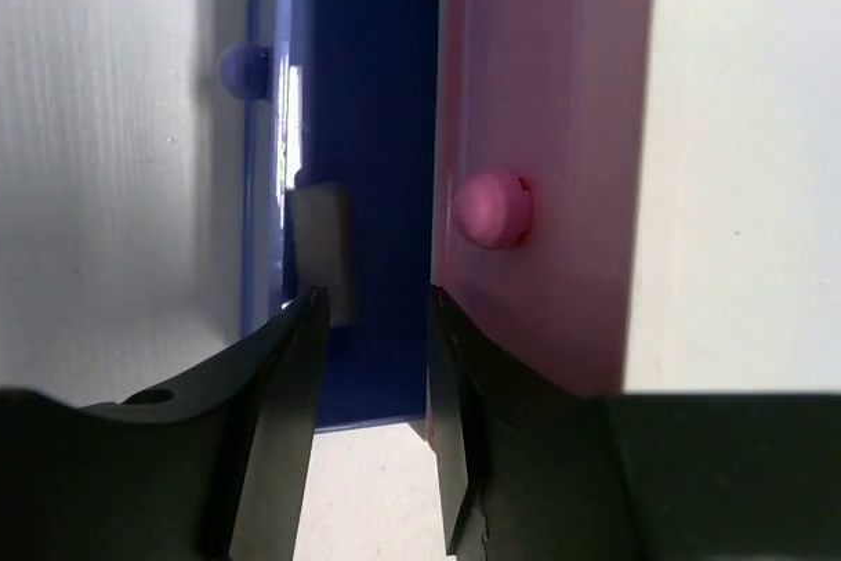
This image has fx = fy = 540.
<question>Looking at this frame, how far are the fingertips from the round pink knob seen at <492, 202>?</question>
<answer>1.9 inches</answer>
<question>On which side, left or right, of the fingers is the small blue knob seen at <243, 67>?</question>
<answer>left</answer>
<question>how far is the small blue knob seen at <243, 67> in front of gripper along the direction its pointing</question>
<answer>2.8 inches</answer>
